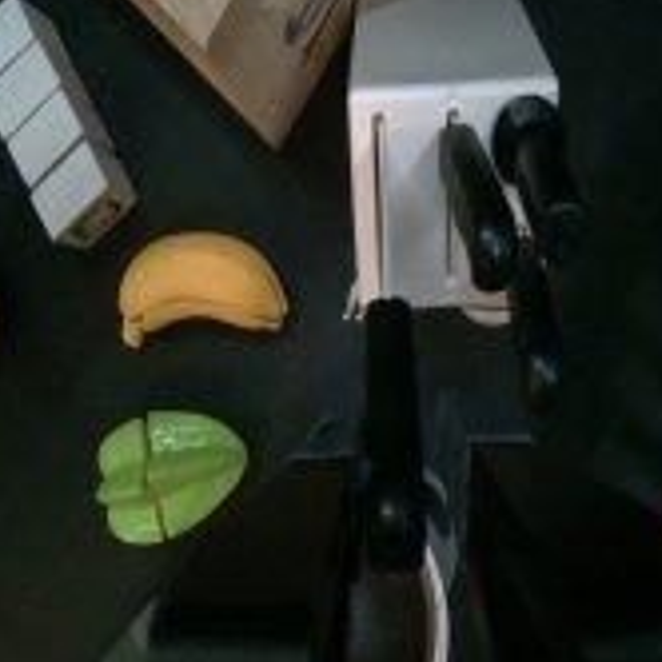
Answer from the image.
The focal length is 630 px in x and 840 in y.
(1) Which is closest to the camera between the spot at <225, 620> and the spot at <129, 468>?
Solution: That's the spot at <225, 620>.
(2) How much more distant than the spot at <309, 656> is the spot at <424, 97>?
Solution: 13.6 cm more distance.
(3) How far away from the viewer does the spot at <69, 652> sit?
Solution: Its depth is about 36.7 cm.
(4) i need the depth for the spot at <632, 448>
Solution: I'd say 32.5 cm.
(5) Depth of the spot at <177, 45> from the viewer?
Solution: About 34.5 cm.
